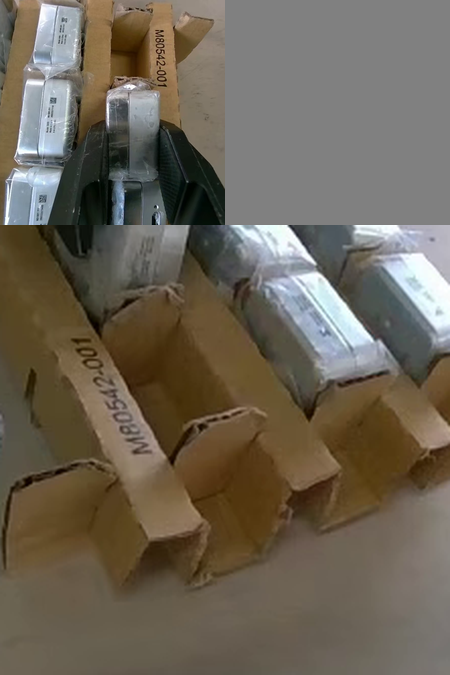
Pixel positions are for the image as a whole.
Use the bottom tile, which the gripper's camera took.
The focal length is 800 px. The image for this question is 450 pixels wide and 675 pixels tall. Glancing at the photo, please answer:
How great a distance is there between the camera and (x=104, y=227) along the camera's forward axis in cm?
23.0

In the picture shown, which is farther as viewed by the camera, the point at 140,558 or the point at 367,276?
the point at 367,276

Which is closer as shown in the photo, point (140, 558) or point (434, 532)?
point (140, 558)

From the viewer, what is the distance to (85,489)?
0.21 metres

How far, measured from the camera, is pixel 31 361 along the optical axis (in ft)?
0.78

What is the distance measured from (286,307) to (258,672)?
0.10 m

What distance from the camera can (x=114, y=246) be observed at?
0.23m

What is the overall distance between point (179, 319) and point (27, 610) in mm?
95

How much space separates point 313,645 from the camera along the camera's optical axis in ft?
0.74

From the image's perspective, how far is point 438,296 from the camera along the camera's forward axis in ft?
0.86

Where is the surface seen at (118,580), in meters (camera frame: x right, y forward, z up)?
(-0.028, 0.218, -0.035)

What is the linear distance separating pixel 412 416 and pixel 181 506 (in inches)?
3.24

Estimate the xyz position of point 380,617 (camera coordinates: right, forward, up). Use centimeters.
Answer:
(4.5, 23.7, -4.8)

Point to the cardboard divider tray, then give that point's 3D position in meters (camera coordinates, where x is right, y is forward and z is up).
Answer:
[100, 420], at (-0.033, 0.212, 0.008)

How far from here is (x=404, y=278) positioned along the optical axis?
26.5 centimetres

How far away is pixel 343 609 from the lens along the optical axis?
0.24 meters

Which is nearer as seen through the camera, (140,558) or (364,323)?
(140,558)

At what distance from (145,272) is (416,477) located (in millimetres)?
108
